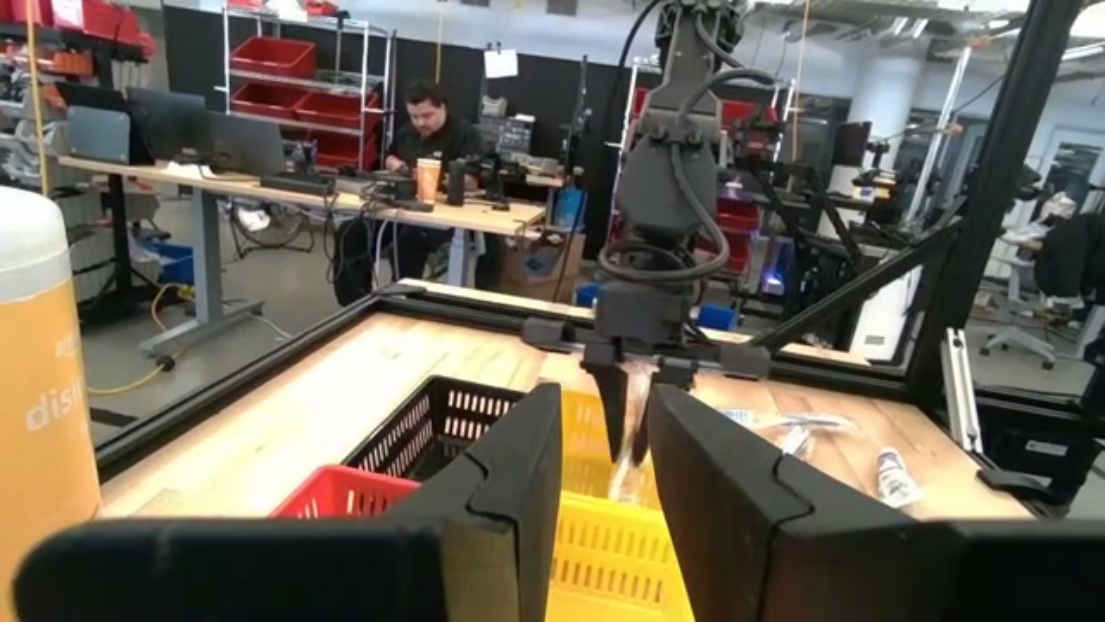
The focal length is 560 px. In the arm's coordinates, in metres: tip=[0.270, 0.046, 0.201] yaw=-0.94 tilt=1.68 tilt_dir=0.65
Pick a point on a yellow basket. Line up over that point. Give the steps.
Yellow basket: at (615, 581)
Spot straight below the gripper: below the picture
Gap right in the picture: about 0.050 m
Gap up in the picture: about 0.186 m
Picture right, in the arm's axes = (cos(yaw), sin(yaw)) = (cos(-0.94), sin(-0.94)) = (0.590, -0.808)
Picture up, in the arm's axes = (-sin(yaw), cos(yaw)) = (0.808, 0.590)
Move = gap right * picture right + gap up * picture up = 0.050 * (0.590, -0.808) + 0.186 * (0.808, 0.590) = (0.180, 0.069) m
Target = tip + move = (0.270, 0.046) + (0.180, 0.069) = (0.450, 0.115) m
Distance to move = sqrt(0.180^2 + 0.069^2) = 0.193 m
Lined up to begin with (within 0.02 m)? 0.193 >= 0.02, so no
